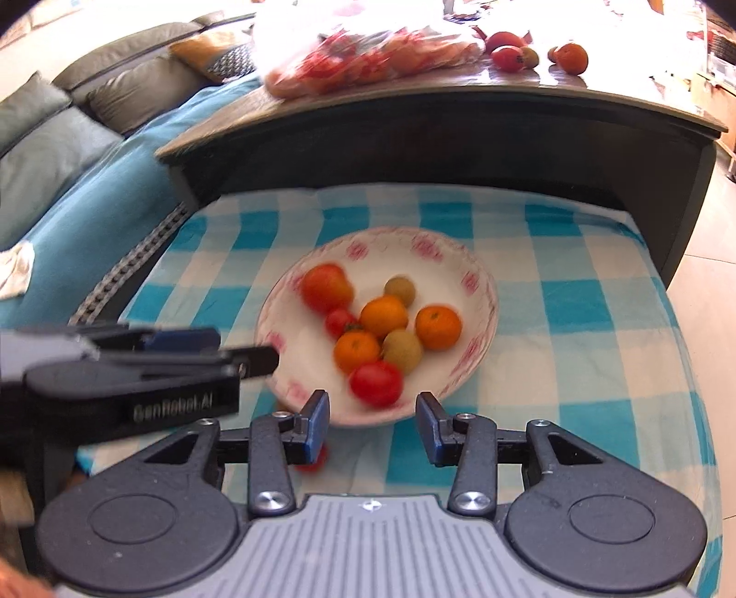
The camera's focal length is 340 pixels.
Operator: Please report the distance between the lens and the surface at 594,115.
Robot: 8.3 in
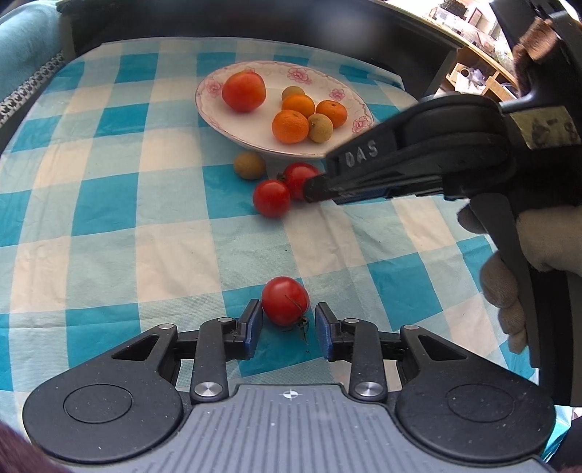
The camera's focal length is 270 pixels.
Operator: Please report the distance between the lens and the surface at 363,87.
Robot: 14.0 in
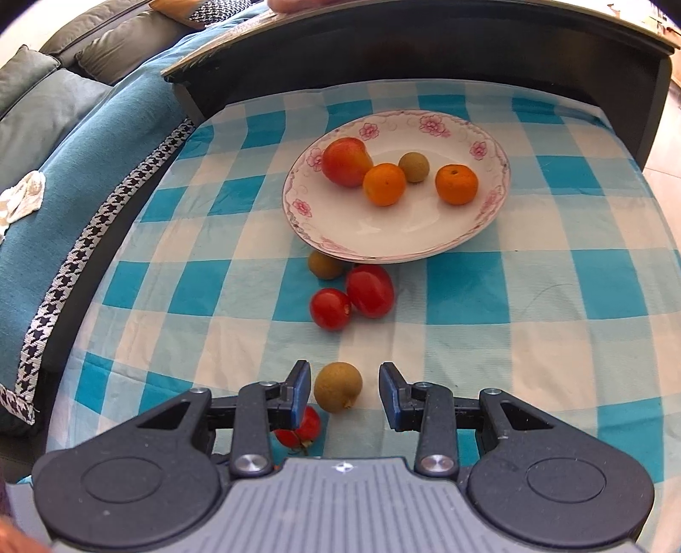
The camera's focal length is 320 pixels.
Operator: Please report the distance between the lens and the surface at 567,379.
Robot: 5.9 in
